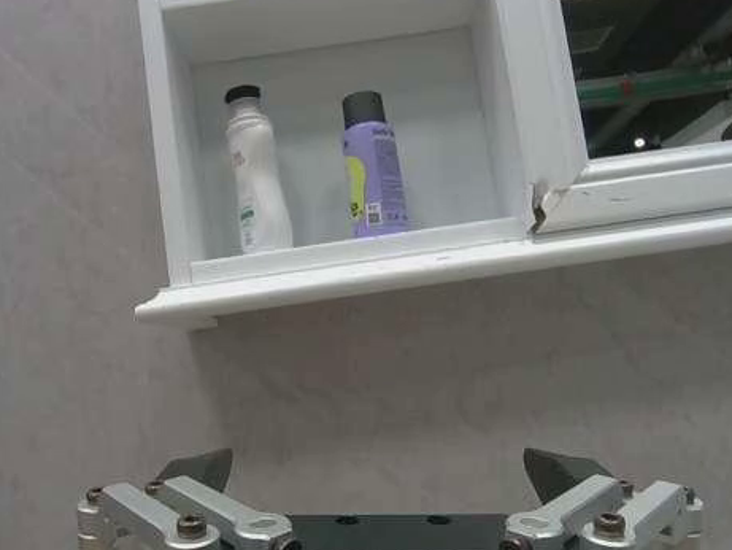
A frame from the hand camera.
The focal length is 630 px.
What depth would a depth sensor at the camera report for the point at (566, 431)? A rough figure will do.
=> About 22 inches
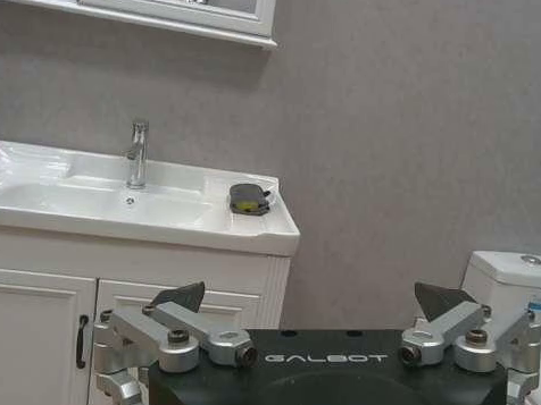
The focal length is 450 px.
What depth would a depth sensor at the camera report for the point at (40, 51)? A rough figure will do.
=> About 48 inches
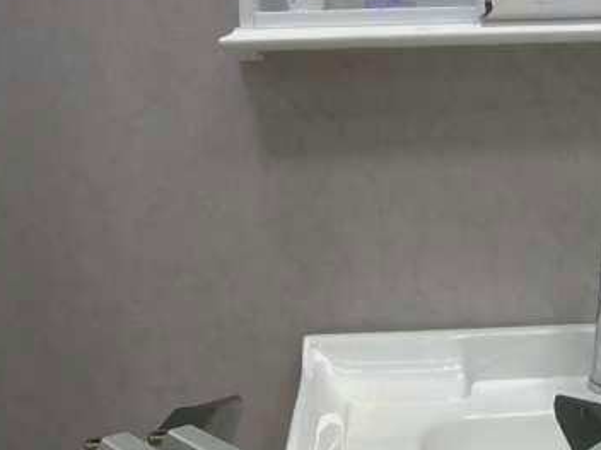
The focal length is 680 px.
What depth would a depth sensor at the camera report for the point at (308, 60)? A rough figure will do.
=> About 35 inches
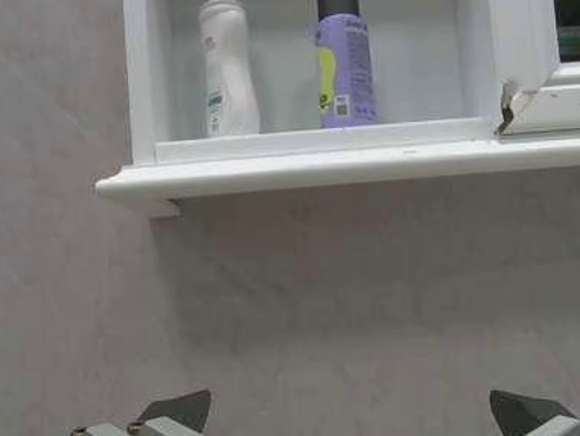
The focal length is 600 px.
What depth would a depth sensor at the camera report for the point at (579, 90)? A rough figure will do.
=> About 17 inches
